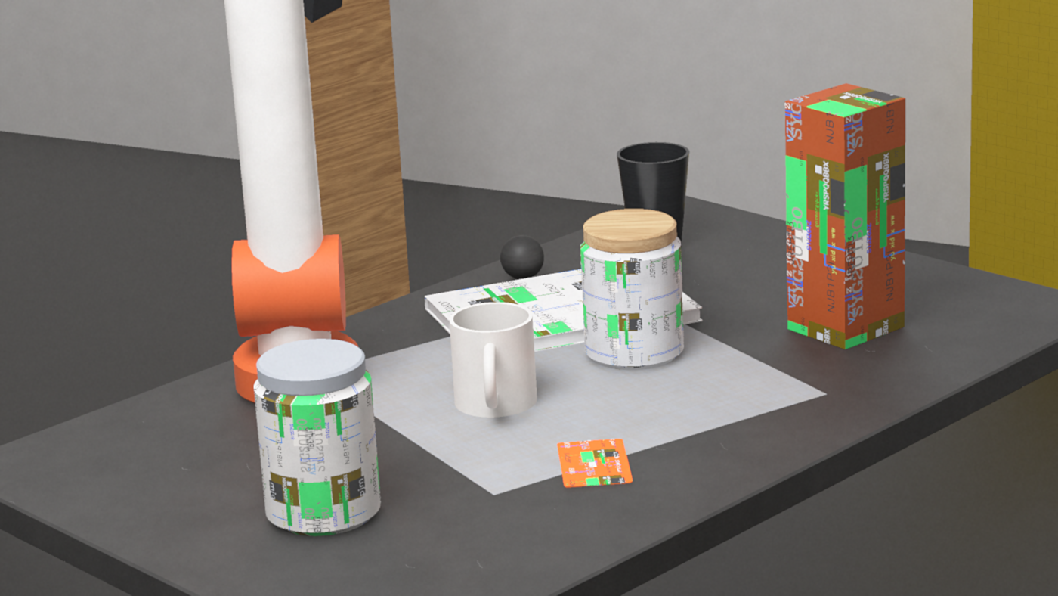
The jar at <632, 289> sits 2.12 m from the camera.
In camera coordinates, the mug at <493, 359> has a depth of 2.02 m.
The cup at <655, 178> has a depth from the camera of 2.39 m.
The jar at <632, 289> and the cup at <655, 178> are 0.30 m apart.
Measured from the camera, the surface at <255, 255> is 2.09 m away.
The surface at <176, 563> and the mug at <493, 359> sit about 0.33 m from each other.
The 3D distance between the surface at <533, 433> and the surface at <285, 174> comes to 0.30 m.
